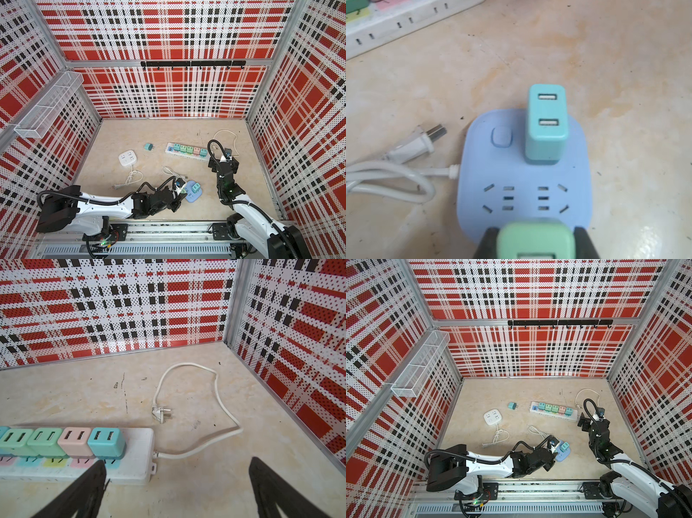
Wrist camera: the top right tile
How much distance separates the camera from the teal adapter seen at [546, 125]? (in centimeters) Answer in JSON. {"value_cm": 15.1}
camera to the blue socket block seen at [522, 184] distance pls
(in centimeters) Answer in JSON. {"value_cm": 18.1}
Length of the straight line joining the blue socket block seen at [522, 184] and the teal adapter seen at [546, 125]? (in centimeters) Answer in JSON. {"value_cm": 5.2}
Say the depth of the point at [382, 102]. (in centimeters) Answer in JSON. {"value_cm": 24.2}
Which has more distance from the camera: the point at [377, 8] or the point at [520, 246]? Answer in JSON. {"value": "point at [377, 8]"}
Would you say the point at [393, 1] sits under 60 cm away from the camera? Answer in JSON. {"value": true}
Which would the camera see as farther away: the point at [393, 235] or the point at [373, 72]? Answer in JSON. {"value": "point at [373, 72]"}
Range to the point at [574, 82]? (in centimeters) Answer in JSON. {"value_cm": 25.2}
